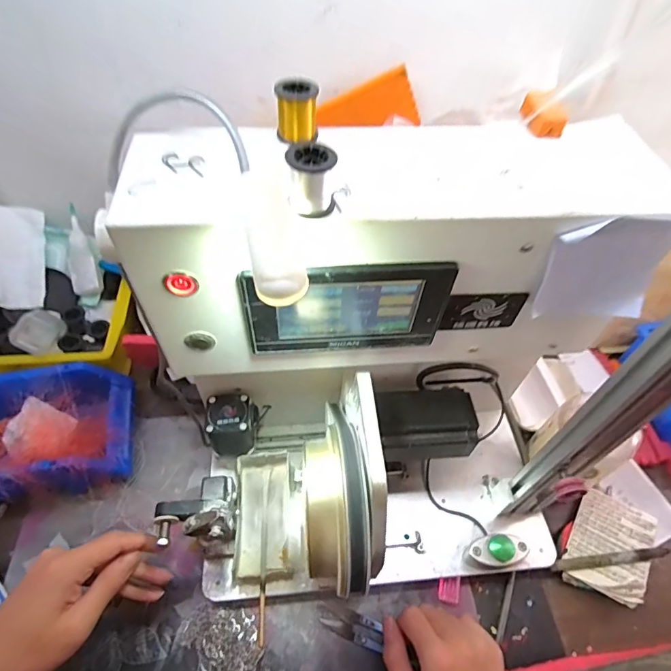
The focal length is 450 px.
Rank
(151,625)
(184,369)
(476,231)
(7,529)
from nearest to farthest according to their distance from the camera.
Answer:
(476,231)
(184,369)
(151,625)
(7,529)

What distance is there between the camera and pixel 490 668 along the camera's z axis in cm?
36.7

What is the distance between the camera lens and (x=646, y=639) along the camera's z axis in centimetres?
42.2

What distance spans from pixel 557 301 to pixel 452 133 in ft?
0.461

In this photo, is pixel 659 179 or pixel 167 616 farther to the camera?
pixel 167 616

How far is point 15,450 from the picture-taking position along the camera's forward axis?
45.5 centimetres

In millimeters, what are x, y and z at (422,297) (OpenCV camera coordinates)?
(59, -26, 302)

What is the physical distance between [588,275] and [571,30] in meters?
0.369

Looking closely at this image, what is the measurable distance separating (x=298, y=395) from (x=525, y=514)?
0.915 ft

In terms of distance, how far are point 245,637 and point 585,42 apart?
718 mm

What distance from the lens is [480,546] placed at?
429mm

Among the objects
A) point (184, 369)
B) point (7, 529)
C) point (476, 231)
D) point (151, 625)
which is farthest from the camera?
point (7, 529)

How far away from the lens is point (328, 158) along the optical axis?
9.11 inches

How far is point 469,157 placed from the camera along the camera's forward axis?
29.5 centimetres

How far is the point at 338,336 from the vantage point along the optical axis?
33.0cm

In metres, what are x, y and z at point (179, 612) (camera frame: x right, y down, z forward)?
(-0.147, 0.262, 0.422)

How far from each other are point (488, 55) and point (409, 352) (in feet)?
1.240

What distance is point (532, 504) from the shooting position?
0.465 m

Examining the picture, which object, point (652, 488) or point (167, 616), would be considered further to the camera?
point (652, 488)

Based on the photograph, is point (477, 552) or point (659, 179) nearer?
point (659, 179)

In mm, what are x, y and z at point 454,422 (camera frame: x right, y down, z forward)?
(112, 83, 423)

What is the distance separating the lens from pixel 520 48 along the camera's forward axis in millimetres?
500

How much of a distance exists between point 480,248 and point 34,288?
22.85 inches
